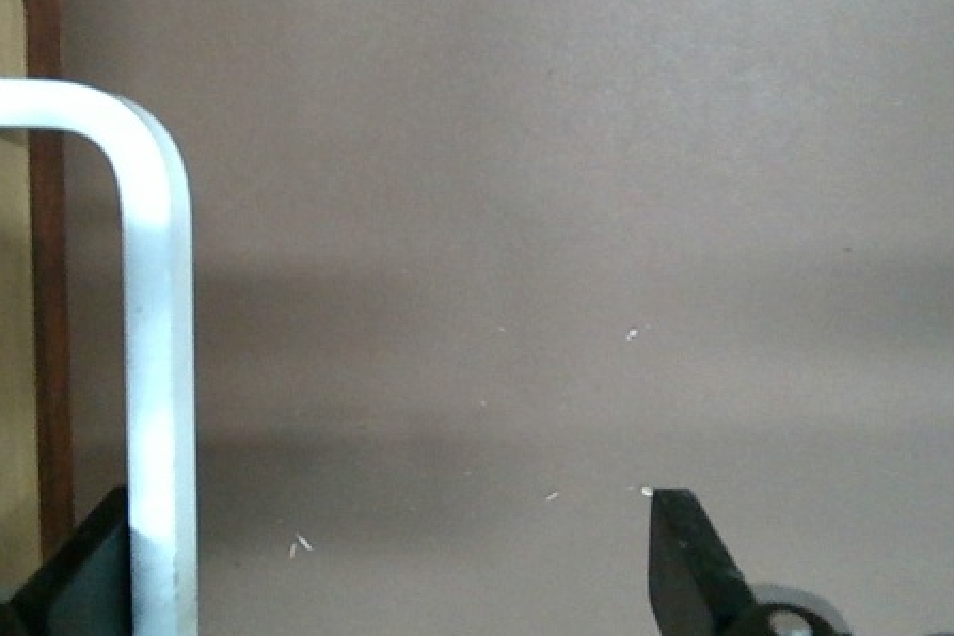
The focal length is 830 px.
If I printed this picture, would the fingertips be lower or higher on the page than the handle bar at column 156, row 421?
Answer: lower
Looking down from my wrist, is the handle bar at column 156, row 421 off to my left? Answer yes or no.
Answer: yes
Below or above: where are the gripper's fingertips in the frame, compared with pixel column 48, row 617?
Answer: above
